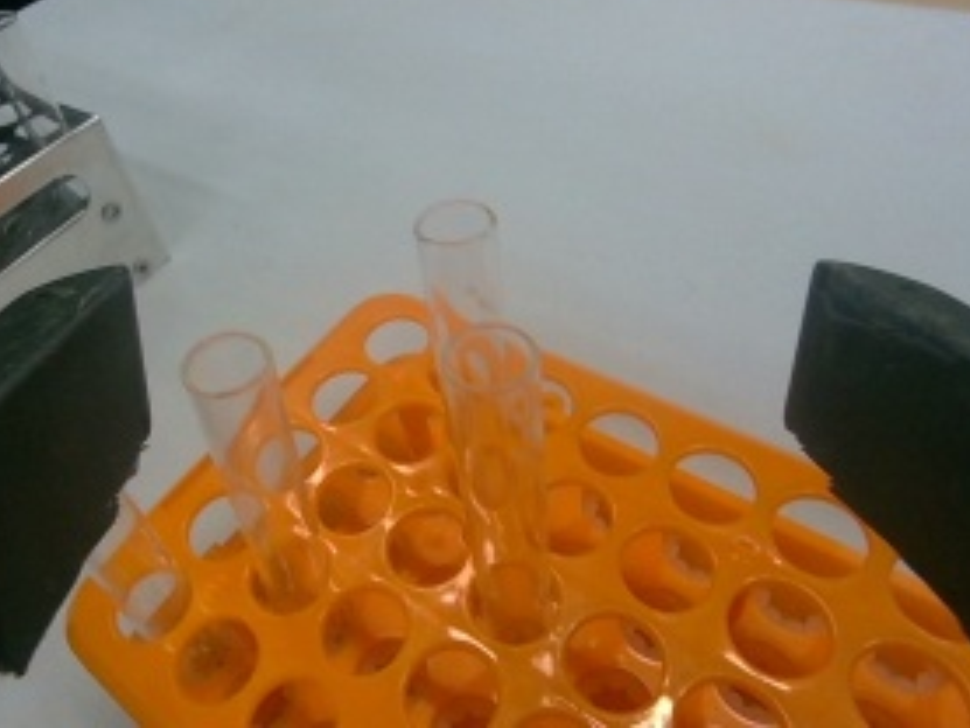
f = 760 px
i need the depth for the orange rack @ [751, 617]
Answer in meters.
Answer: Roughly 0.15 meters
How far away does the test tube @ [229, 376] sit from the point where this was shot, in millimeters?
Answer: Roughly 129 millimeters
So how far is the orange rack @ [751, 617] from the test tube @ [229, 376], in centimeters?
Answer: Roughly 11 centimeters
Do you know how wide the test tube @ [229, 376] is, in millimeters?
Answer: Roughly 13 millimeters
